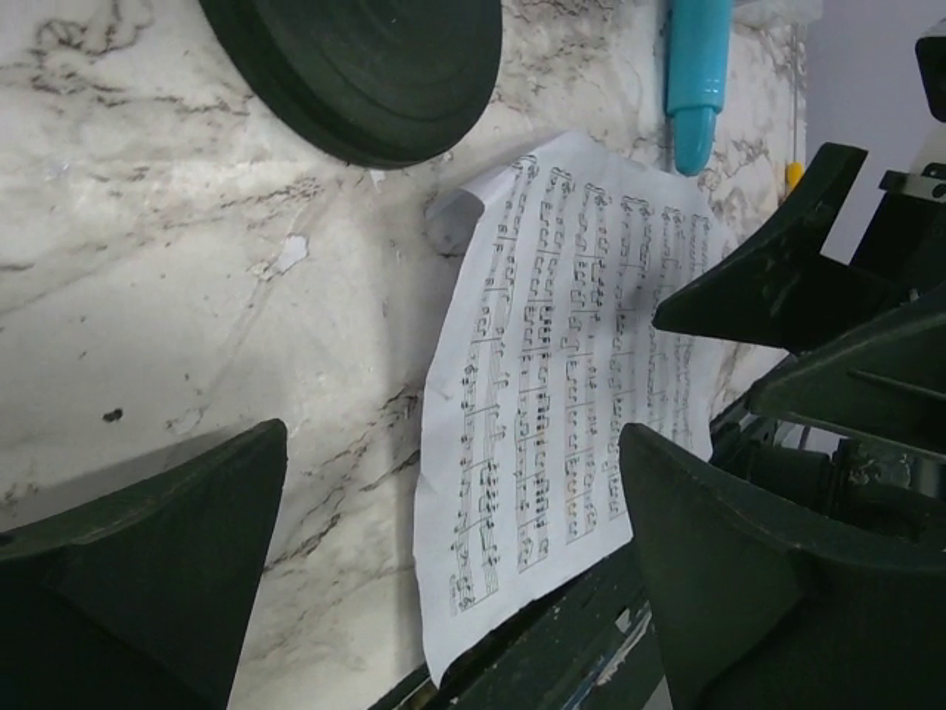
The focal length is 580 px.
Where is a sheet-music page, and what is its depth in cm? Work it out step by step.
Pixel: (553, 358)
Edges: (548, 592), (599, 145)
Apparent size = √((599 − 548)² + (592 − 145)²) = 450 px
Physical size ≈ 21.1 cm
Distance = focal length × physical size / apparent size = 580 × 21.1 / 450 = 27.2 cm
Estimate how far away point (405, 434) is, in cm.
20.3
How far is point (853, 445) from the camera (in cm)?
43.9
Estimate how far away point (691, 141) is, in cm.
33.9
